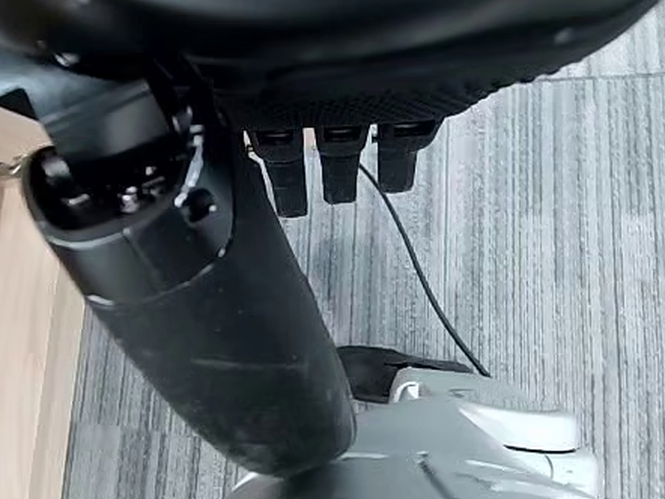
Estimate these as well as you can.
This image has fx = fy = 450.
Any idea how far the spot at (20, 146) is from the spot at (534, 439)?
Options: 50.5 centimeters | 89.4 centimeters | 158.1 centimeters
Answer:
50.5 centimeters
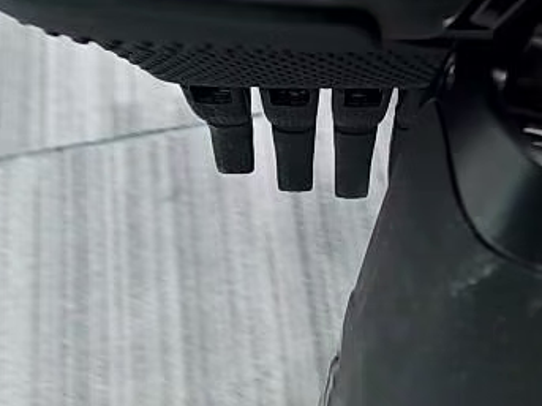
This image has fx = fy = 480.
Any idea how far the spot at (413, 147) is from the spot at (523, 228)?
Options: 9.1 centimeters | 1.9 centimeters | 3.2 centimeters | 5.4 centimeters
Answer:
1.9 centimeters
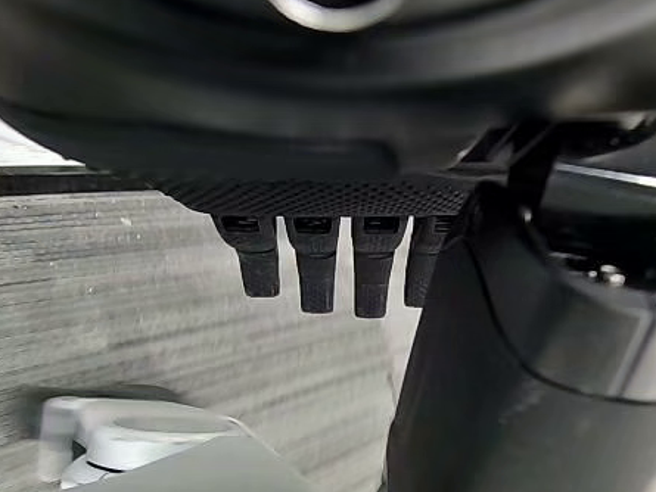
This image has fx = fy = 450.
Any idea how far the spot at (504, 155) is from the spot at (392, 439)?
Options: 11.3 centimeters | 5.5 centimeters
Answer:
5.5 centimeters
